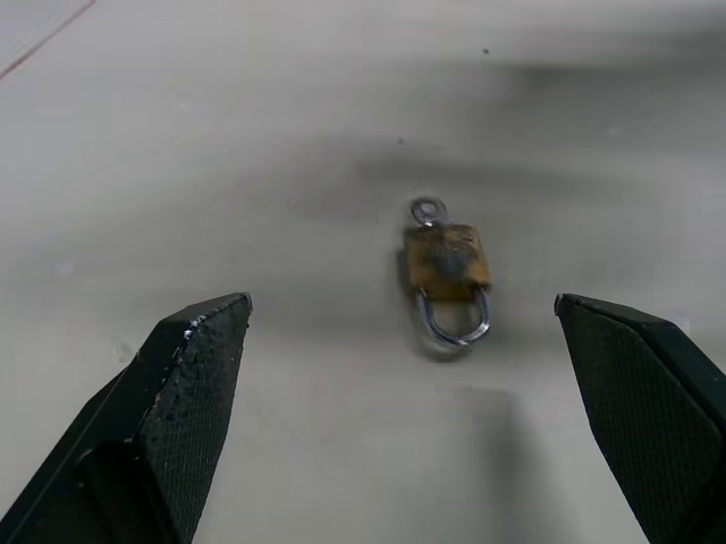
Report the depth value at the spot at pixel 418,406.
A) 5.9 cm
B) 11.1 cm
B
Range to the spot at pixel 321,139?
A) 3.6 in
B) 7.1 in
B
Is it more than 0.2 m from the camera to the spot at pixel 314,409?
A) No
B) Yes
A
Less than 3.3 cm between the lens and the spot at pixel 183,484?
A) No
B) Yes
A
